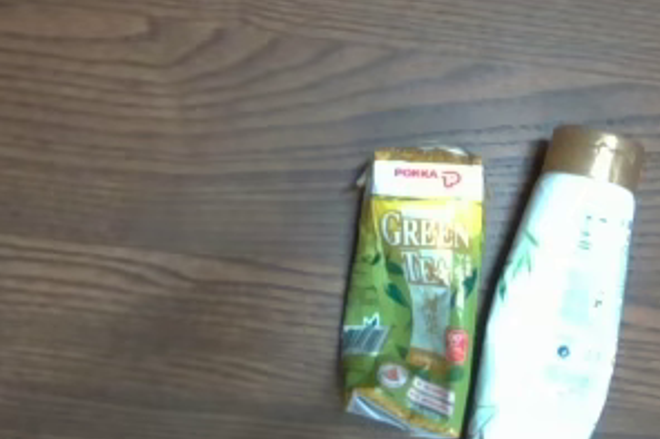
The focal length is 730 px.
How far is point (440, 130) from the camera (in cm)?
39.2
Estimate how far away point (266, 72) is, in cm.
38.6
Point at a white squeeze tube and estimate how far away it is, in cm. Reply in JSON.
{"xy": [556, 313], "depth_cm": 35.1}
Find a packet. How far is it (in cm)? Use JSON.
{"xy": [413, 293], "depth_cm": 34.0}
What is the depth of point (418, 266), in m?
0.338
